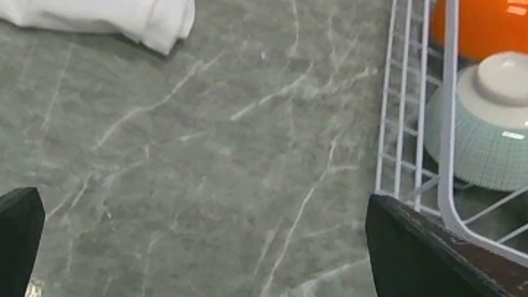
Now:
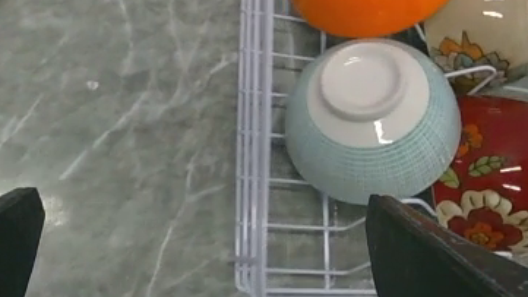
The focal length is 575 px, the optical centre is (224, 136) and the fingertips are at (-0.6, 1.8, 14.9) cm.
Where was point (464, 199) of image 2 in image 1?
out of view
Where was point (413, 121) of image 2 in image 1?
out of view
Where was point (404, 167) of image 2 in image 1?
out of view
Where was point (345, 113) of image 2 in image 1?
[499, 96]
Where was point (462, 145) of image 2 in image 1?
out of view
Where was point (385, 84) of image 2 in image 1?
out of view
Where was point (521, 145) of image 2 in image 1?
out of view
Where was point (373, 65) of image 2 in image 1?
[522, 67]
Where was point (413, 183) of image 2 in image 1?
out of view
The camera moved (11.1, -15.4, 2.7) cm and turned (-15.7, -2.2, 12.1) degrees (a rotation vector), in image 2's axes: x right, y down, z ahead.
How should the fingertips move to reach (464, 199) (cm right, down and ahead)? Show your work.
In image 1: out of view, so can't triangulate
Depth ≈ 34.7 cm
Right of the camera = (x - centre x) * depth / focal length = (464 - 224) * 34.7 / 575 = 14.5 cm
Down from the camera = (y - centre y) * depth / focal length = (199 - 136) * 34.7 / 575 = 3.8 cm
From the fingertips = (right, down, depth) - fingertips = (14.5, 3.8, 34.7) - (-0.6, 1.8, 14.9) = (15.1, 2.0, 19.8) cm
Between the fingers? no
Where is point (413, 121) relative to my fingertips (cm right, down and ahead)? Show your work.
In image 1: out of view, so can't triangulate
Depth ≈ 32.3 cm
Right of the camera = (x - centre x) * depth / focal length = (413 - 224) * 32.3 / 575 = 10.6 cm
Down from the camera = (y - centre y) * depth / focal length = (121 - 136) * 32.3 / 575 = -0.8 cm
From the fingertips = (right, down, depth) - fingertips = (10.6, -0.8, 32.3) - (-0.6, 1.8, 14.9) = (11.2, -2.6, 17.4) cm
Between the fingers? no
